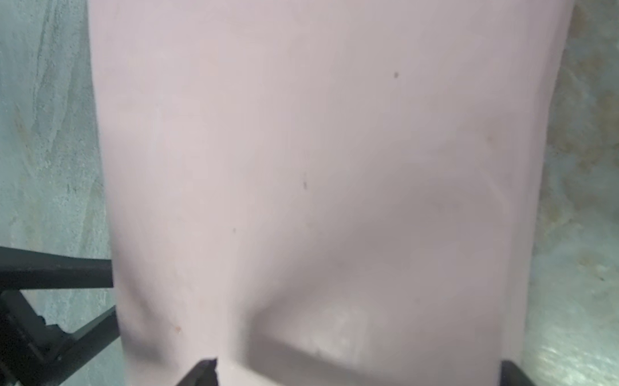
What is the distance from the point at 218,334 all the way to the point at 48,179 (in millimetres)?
338

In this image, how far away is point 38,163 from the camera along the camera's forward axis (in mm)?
388

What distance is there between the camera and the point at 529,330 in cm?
14.0

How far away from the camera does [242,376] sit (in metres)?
0.119

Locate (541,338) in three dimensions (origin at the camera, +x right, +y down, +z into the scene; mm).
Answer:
(87, 51, 138)

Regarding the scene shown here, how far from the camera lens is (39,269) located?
0.543 feet

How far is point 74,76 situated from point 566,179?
1.125ft

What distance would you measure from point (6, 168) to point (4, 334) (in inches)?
13.25

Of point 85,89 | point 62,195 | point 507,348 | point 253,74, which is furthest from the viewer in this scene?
point 62,195

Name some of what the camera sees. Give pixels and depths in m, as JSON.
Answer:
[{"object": "dented paper", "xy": [309, 58], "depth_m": 0.079}]

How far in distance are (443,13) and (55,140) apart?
0.383 metres

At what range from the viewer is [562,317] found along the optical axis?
13.2 centimetres

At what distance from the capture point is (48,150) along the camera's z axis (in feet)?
1.216

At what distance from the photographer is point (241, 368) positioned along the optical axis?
0.119m

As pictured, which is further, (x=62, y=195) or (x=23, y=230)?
(x=23, y=230)

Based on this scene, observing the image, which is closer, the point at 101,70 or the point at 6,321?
the point at 101,70

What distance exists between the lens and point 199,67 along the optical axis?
0.099 metres

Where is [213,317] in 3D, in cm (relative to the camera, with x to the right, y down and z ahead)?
(-2.7, 3.3, 11.9)
